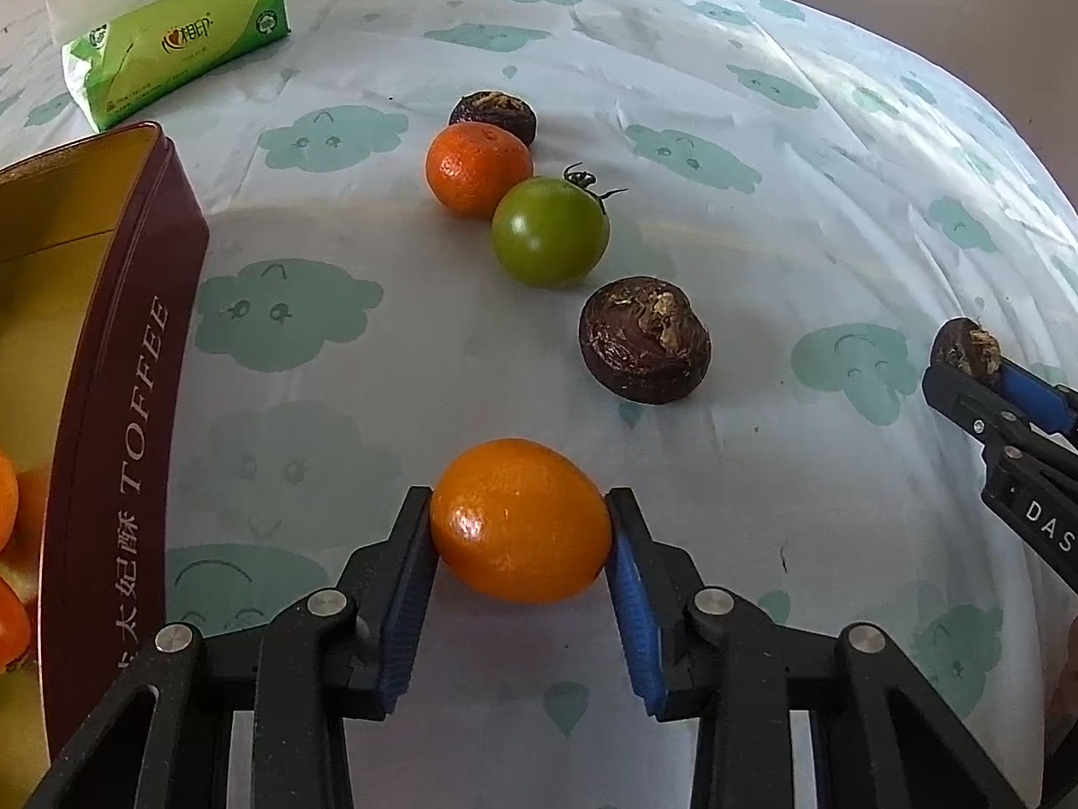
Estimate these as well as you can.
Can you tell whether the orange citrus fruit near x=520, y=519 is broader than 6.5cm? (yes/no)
no
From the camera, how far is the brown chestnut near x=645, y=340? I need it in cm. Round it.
I'd estimate 14cm.
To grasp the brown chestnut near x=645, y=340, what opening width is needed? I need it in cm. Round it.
I'd say 3cm.
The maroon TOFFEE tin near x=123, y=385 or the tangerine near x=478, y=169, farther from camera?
The tangerine is the farther one.
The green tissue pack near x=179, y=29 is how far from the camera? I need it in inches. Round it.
It's about 8in away.
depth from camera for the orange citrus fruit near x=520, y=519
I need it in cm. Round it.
Roughly 10cm.
